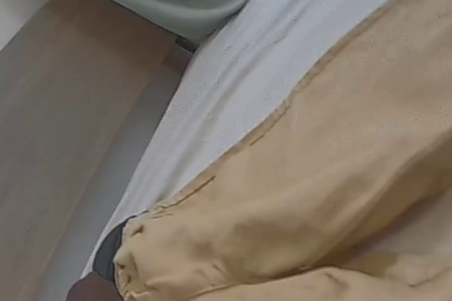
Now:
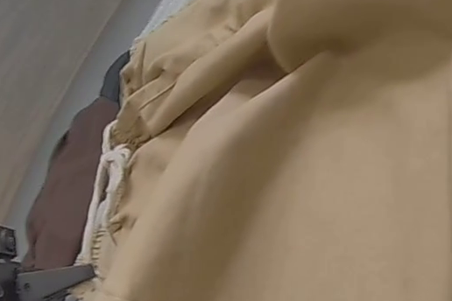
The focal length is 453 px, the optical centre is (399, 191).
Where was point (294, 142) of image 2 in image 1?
out of view
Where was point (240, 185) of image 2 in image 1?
out of view
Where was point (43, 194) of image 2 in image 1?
out of view
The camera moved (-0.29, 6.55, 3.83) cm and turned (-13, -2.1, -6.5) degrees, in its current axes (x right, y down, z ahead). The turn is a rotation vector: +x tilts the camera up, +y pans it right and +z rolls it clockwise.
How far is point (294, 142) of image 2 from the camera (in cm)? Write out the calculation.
Same point in image 1: out of view, so can't triangulate
Estimated depth ≈ 18.7 cm
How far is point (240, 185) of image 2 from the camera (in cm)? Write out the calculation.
Same point in image 1: out of view, so can't triangulate
Estimated depth ≈ 18.2 cm
